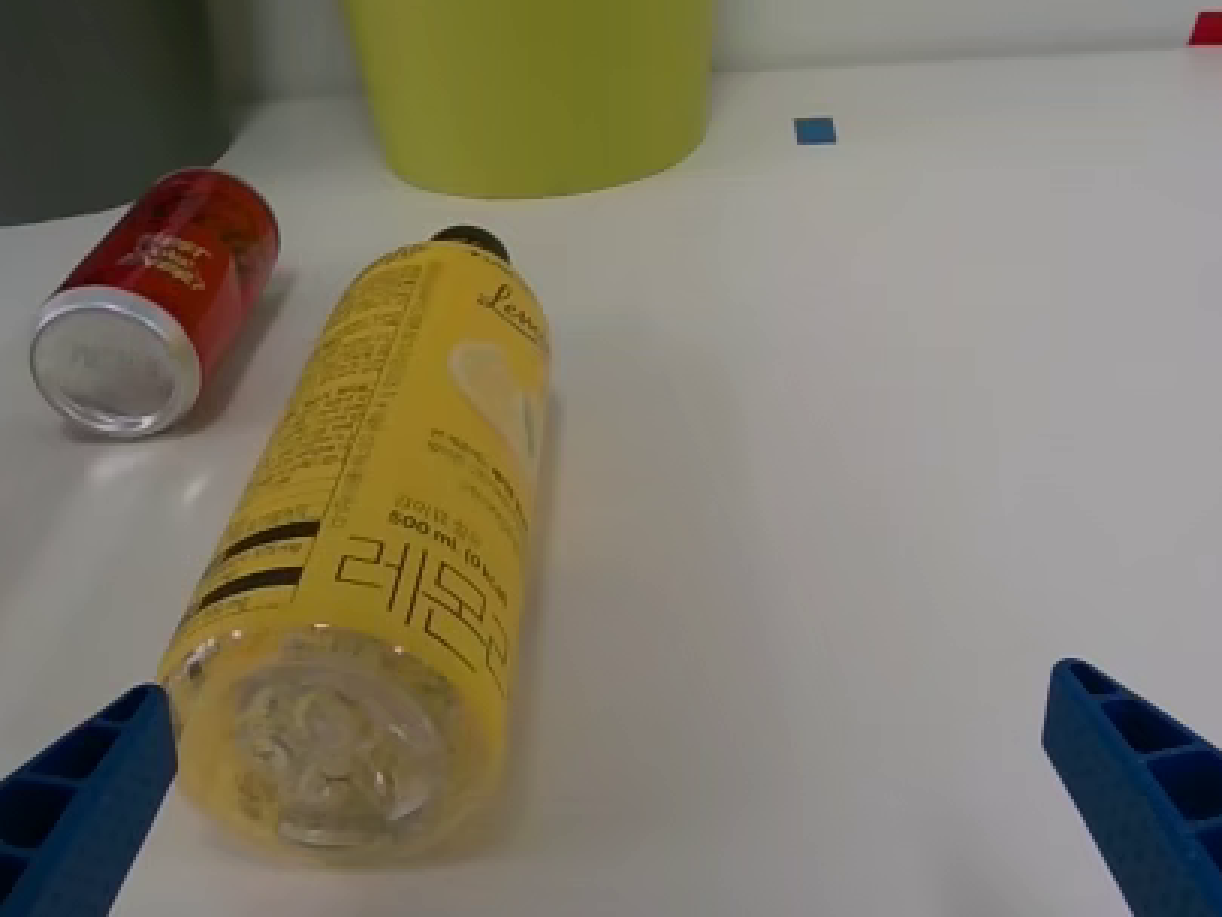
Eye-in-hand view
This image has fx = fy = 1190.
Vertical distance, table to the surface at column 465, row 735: 35 millimetres.
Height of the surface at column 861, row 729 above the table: 0 millimetres.
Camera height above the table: 196 millimetres.
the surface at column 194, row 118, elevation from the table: 24 millimetres.
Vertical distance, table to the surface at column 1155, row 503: 0 millimetres.
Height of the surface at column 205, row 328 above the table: 29 millimetres.
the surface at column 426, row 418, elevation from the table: 62 millimetres.
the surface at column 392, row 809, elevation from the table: 17 millimetres.
